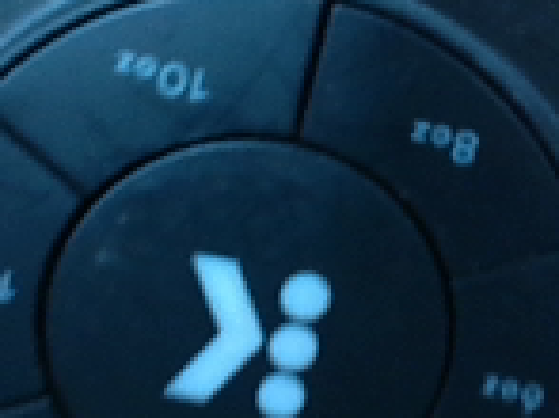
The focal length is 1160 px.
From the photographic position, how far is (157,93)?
4.13 inches

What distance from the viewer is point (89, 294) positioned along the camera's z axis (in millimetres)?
110

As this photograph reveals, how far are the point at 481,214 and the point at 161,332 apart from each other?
32 millimetres

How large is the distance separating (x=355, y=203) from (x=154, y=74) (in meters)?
0.02

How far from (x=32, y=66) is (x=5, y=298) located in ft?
0.07

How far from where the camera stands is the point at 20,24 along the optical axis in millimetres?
104

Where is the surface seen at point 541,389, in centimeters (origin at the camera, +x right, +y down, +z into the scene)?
(2.5, 1.8, 11.2)

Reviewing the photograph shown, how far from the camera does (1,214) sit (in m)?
0.11

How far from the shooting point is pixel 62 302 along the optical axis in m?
0.11

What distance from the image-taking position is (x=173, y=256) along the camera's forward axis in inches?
4.27

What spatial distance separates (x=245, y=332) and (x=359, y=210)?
16 millimetres

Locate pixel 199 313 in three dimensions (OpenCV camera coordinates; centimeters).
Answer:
(-0.8, 1.0, 11.0)

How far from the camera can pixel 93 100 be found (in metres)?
0.10

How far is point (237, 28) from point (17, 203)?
0.085 feet

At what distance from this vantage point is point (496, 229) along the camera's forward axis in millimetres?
108

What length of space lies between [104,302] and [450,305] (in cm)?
3.3

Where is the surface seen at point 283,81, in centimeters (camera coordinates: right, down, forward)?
(0.0, -1.1, 10.4)

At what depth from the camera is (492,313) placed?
0.11m
